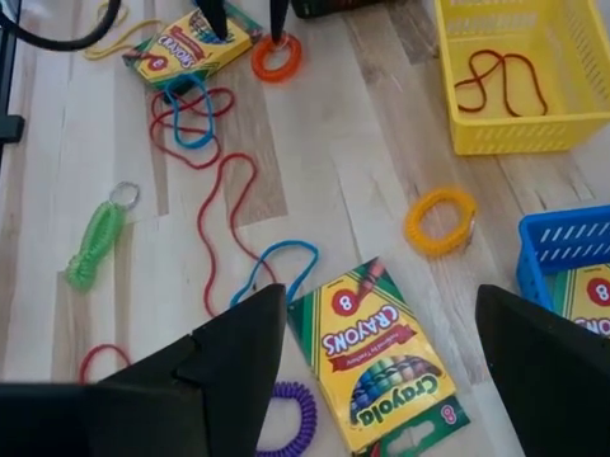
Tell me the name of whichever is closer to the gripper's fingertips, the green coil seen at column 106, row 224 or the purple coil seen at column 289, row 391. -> the purple coil
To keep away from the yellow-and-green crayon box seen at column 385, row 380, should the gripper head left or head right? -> left
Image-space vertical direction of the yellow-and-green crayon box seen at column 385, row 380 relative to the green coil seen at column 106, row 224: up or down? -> down
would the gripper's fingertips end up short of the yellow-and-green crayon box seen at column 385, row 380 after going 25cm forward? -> no
